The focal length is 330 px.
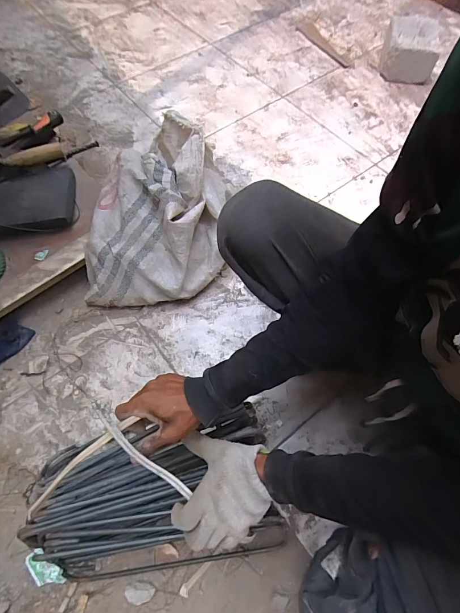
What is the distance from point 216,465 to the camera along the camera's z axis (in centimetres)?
42.1

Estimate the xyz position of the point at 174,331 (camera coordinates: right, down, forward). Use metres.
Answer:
(-0.123, 0.058, 0.724)

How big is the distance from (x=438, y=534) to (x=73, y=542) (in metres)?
0.459

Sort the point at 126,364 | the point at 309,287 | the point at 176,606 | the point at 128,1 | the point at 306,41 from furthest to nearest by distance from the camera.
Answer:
the point at 128,1, the point at 306,41, the point at 126,364, the point at 176,606, the point at 309,287

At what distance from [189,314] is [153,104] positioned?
2.482 feet

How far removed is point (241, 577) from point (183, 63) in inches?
57.36

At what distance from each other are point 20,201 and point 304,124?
31.85 inches

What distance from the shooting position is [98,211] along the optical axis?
72.7 cm

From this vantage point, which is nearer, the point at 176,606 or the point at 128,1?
the point at 176,606

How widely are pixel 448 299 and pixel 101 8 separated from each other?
173.2 centimetres

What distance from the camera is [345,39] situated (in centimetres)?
122.3

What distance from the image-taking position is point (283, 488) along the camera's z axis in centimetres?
38.0

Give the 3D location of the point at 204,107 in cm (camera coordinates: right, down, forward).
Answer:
(-7.9, -62.9, 107.4)

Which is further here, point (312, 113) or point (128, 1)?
point (128, 1)

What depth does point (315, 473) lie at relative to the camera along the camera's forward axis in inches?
14.02

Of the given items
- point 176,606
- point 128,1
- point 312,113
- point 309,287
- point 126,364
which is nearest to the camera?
point 309,287

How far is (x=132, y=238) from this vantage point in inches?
27.36

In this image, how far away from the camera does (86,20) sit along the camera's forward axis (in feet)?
4.302

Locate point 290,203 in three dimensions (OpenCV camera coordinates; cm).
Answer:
(7.1, -12.1, 39.0)

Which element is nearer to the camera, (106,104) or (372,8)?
(106,104)

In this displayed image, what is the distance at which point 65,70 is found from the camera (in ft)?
3.794

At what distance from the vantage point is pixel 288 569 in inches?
20.66

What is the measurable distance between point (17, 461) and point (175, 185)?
0.617 m
